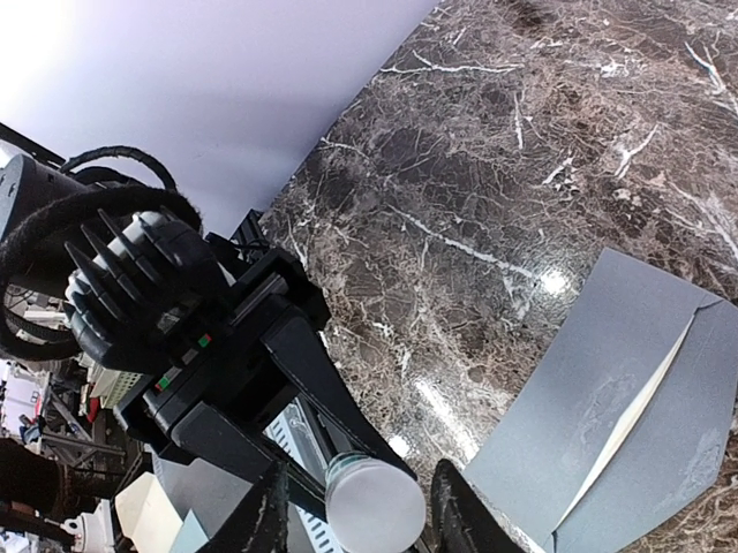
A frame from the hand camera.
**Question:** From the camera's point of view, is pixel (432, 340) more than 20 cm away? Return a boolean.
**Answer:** True

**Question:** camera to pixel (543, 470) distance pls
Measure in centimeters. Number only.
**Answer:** 24.4

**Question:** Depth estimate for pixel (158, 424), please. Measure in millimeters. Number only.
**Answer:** 128

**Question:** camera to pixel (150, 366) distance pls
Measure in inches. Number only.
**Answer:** 3.7

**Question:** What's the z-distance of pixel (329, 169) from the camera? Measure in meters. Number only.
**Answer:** 0.600

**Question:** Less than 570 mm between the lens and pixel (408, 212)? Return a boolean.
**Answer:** True

